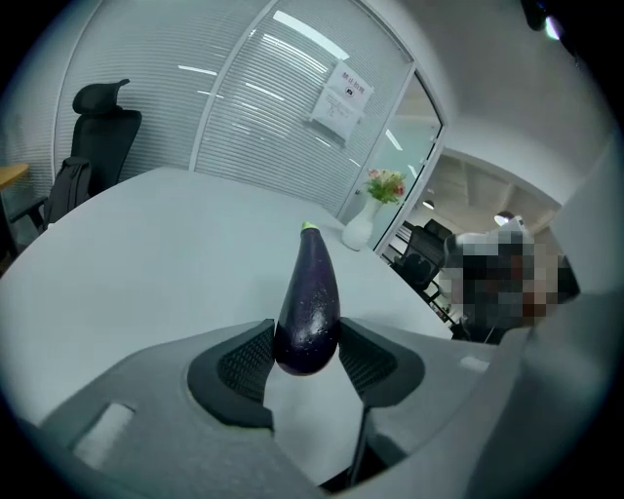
Quick one: depth of the eggplant at (310, 291) (cm)? Estimated at 10.1 cm.
Quick one: depth of point (349, 278) (cm)? Estimated at 37.0 cm.
Quick one: depth of point (215, 134) (cm)? Estimated at 57.6 cm.
Quick one: depth of point (268, 168) (cm)? Estimated at 81.2 cm.
Quick one: depth of point (264, 353) (cm)? Estimated at 7.6 cm.
Quick one: depth of point (281, 270) (cm)? Estimated at 28.9 cm.
What distance is point (196, 144) from the camera at (cm)? Point (196, 144) sits about 55.0 cm away.
Quick check: how far is the eggplant at (310, 291) from point (268, 168) (cm)? Around 92.0 cm.
